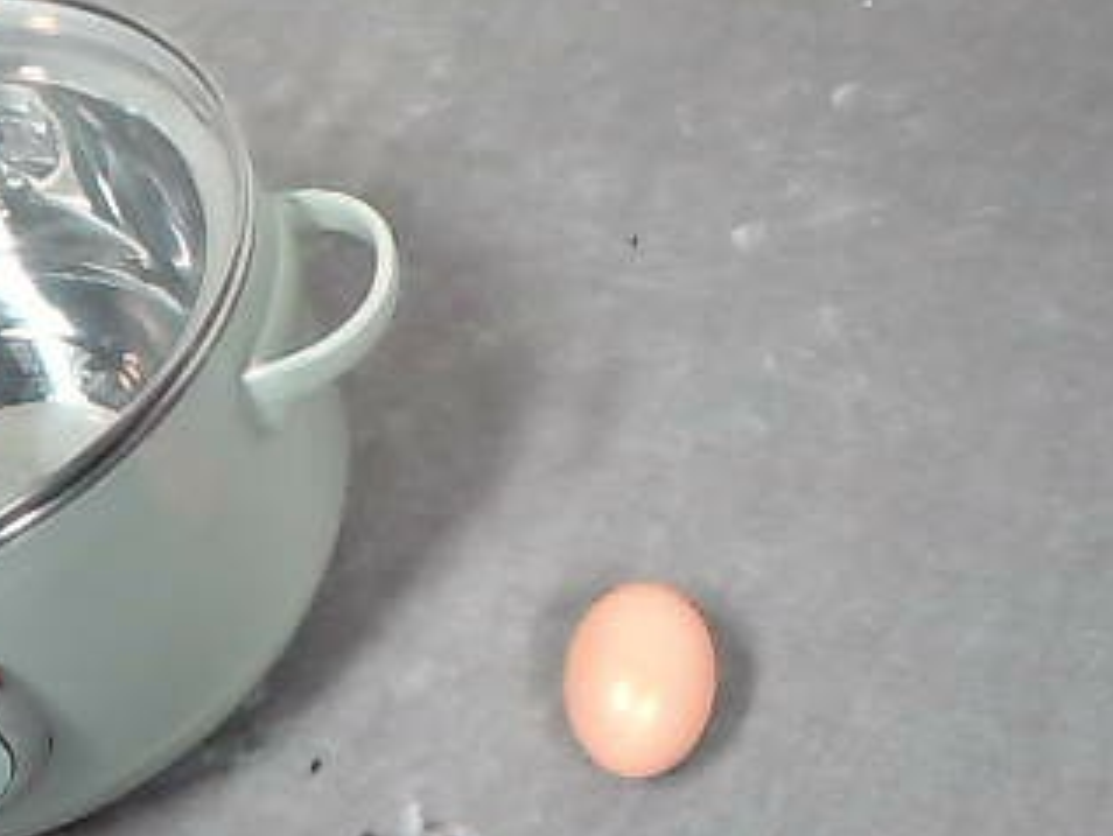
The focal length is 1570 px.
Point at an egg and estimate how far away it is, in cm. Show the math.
Position in the image: (642, 655)
Edge pixels: (640, 585), (640, 778)
Size in pixels = 778 − 585 = 193 px
True size ≈ 5.4 cm
Distance = focal length × true size ÷ size in pixels = 1570 × 5.4 ÷ 193 = 43.9 cm
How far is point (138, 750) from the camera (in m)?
0.432
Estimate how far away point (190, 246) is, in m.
0.452
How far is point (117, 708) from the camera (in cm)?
41.8
